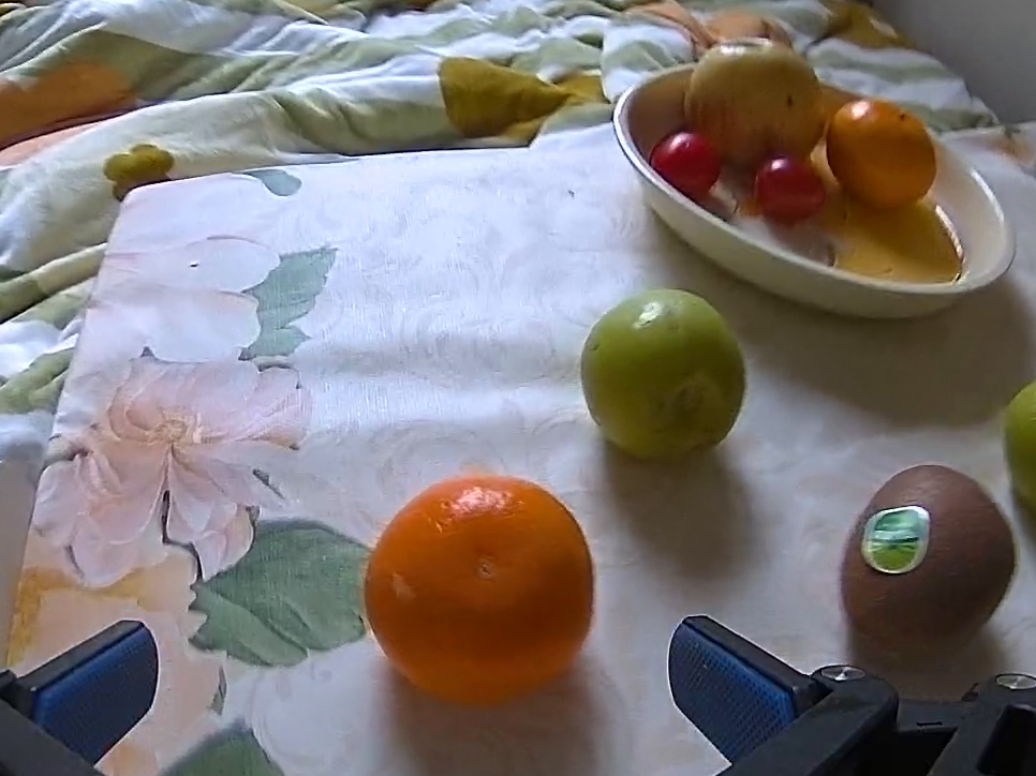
Can the hand, opened 10 cm, get around the orange near (x=479, y=579)? Return a boolean. True
dist the orange near (x=479, y=579) to the kiwi near (x=933, y=569) in centimetres? 12.1
